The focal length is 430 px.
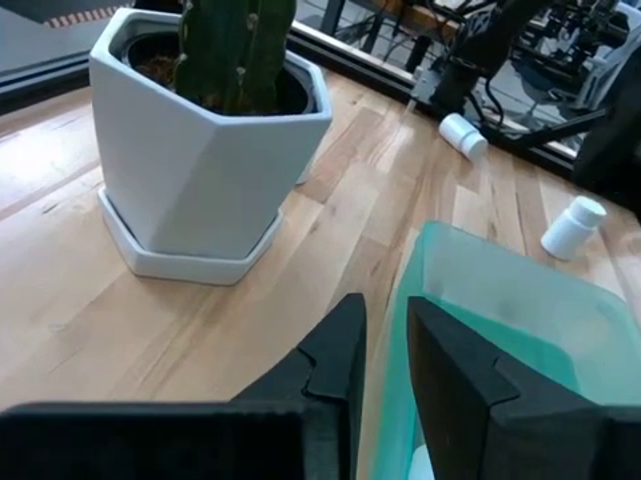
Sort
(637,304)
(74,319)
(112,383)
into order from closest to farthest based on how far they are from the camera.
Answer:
(112,383) → (74,319) → (637,304)

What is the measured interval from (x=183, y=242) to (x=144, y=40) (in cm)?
12.7

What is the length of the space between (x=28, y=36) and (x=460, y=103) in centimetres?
261.8

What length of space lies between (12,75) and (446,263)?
42.0cm

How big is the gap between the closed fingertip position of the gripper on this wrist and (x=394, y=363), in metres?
0.194

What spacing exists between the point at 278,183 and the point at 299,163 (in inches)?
0.72

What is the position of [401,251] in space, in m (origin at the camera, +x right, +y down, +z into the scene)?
(0.078, 0.011, 0.413)

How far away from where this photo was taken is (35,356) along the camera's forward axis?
0.795 ft

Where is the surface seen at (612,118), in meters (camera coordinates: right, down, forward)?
(0.107, -0.045, 0.150)

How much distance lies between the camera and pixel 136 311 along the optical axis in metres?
0.281

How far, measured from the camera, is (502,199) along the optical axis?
57.4cm

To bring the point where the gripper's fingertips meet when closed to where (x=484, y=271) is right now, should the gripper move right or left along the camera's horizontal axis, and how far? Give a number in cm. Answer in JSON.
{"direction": "right", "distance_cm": 12.0}

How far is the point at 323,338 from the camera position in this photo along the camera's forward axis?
8.0 cm

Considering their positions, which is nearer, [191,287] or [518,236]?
[191,287]

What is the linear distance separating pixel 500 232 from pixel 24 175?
1.534 feet

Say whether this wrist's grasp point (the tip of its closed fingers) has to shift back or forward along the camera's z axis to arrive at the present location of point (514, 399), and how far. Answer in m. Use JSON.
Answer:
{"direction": "back", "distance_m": 0.051}

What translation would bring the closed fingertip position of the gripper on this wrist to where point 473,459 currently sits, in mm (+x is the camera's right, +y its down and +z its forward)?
(5, 13, -46)

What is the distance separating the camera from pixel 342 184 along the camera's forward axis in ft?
1.553

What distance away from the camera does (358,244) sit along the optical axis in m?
0.401

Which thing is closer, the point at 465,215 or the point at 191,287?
the point at 191,287

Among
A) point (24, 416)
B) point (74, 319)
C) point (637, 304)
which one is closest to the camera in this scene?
point (24, 416)

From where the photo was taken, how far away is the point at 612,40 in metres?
1.473

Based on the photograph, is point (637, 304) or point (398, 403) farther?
point (637, 304)

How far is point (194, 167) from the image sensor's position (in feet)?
0.774

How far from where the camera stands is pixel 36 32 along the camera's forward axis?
2465 millimetres

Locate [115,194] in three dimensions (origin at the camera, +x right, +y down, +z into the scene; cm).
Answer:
(-13.5, -3.1, 29.7)

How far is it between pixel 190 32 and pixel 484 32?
0.512 m
